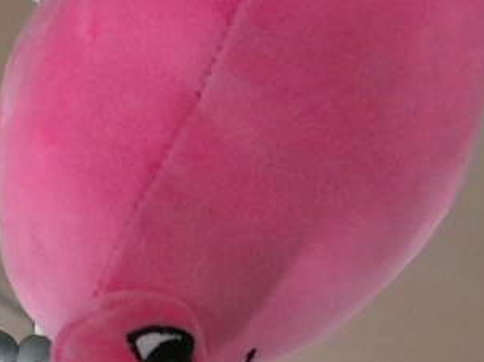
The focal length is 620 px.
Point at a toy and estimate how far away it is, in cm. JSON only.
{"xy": [241, 96], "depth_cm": 13.6}
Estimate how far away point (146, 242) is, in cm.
13.9
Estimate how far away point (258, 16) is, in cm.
13.5
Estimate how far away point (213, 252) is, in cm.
13.9
